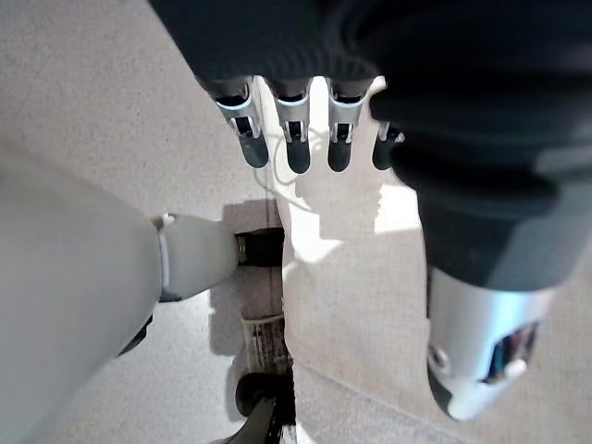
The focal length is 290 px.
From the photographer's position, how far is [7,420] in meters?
0.12

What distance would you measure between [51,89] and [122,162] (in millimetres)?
226

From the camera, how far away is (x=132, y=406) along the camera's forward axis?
0.57m

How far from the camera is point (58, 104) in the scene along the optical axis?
1.954 feet

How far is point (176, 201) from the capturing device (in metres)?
0.57

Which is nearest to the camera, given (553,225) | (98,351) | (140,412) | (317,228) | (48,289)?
(553,225)

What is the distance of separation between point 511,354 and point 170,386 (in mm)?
646

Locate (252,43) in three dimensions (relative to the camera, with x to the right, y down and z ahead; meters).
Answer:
(-0.012, -0.045, 0.068)

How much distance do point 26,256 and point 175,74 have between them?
0.59 m

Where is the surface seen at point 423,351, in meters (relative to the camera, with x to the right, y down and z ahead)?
(0.095, 0.089, 0.227)

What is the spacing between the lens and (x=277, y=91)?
0.448 ft

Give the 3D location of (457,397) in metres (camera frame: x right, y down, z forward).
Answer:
(0.046, 0.047, 0.086)

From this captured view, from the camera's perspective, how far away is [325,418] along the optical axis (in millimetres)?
280

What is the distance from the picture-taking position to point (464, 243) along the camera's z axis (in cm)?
6.3

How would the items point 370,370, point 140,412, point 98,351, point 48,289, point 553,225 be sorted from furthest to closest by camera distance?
1. point 140,412
2. point 370,370
3. point 98,351
4. point 48,289
5. point 553,225

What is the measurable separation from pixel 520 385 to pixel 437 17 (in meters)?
0.23

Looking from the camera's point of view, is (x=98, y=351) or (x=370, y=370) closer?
(x=98, y=351)

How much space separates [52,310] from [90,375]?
0.06 meters

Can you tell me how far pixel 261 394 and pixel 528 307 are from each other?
1.750ft

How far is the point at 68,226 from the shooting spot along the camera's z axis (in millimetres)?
154

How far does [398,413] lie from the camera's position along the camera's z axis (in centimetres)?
23.9

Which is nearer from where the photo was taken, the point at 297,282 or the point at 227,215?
the point at 297,282

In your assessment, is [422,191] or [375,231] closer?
[422,191]
